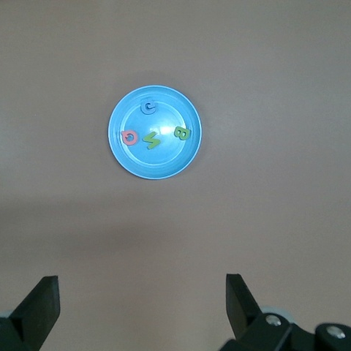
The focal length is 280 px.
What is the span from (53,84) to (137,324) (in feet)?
1.89

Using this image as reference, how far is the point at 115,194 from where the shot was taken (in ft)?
2.05

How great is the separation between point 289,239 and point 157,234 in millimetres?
300

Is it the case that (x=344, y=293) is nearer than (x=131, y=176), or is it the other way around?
(x=131, y=176)

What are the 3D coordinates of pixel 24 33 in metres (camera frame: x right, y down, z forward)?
(-0.330, -0.311, 0.598)

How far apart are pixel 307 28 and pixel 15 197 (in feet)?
2.45

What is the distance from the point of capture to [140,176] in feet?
2.00

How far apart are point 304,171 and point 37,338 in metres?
0.64

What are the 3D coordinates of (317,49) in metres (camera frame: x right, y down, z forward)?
(0.311, -0.277, 0.633)

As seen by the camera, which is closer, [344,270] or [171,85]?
[171,85]

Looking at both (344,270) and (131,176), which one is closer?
(131,176)

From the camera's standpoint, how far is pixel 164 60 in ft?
2.02

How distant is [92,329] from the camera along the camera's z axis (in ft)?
2.10

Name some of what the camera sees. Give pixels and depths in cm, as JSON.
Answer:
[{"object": "blue plate", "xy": [167, 162], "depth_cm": 62.3}]

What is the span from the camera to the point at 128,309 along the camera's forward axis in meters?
0.64

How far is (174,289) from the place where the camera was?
0.64 meters

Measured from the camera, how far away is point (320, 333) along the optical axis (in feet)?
0.32

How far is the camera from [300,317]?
2.185ft
